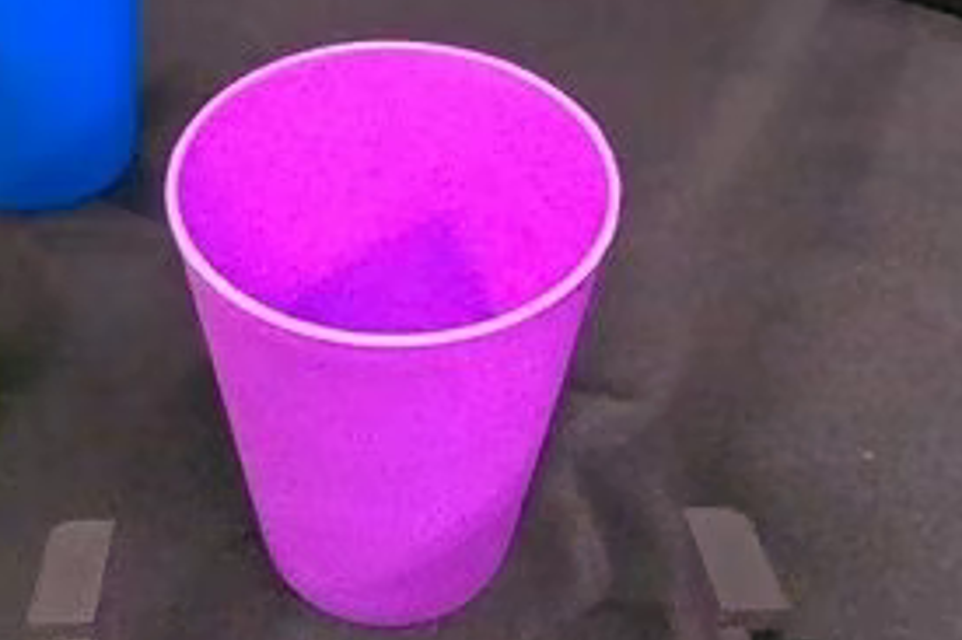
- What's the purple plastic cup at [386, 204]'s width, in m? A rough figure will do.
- roughly 0.05 metres
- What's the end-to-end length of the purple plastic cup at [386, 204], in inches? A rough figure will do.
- I'd guess 3 inches.
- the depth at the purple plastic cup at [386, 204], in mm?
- Around 234 millimetres.
